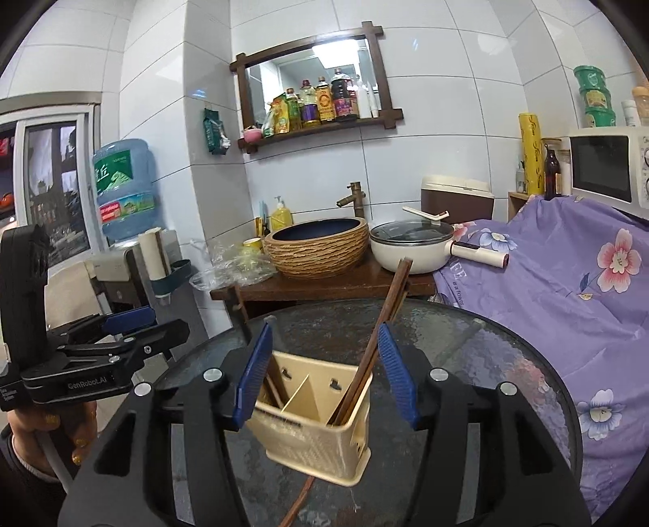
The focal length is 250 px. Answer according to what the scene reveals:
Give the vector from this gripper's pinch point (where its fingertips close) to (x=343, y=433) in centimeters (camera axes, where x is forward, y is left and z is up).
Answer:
(2.6, -1.3, -9.3)

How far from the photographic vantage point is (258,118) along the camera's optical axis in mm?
1078

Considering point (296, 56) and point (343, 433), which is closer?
point (343, 433)

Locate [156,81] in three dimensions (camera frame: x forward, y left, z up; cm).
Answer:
(68.3, 73.4, 78.9)

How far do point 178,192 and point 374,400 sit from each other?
0.96m

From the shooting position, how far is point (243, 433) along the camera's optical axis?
30.0 cm

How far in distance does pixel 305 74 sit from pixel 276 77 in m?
0.15

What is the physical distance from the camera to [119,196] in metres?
0.66

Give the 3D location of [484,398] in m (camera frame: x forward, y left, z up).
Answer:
(0.066, -0.057, -0.049)

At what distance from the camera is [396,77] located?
868mm

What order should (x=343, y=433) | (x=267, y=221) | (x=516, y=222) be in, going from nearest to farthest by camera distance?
(x=343, y=433), (x=516, y=222), (x=267, y=221)

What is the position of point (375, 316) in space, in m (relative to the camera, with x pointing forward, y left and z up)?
(0.579, -0.123, -0.131)

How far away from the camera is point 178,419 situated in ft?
0.21

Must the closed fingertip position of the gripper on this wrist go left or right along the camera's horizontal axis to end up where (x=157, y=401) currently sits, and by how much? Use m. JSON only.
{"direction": "left", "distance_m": 0.060}

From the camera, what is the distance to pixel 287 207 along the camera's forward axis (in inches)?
46.99

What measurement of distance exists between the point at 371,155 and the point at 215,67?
2.900 ft

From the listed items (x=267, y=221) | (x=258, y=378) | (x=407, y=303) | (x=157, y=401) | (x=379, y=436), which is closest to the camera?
(x=157, y=401)

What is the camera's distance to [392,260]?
0.73 metres

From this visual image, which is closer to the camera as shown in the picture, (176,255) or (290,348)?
(290,348)

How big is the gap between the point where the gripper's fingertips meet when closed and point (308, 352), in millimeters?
392

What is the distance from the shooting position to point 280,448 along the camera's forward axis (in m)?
0.23

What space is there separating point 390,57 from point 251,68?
27.69 inches

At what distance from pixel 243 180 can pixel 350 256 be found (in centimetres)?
71.2

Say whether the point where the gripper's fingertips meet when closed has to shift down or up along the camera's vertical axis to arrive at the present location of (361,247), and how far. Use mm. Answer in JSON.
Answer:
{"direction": "up", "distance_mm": 86}

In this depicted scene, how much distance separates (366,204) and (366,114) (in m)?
0.41

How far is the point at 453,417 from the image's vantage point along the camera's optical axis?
0.188 ft

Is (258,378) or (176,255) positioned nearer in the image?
(258,378)
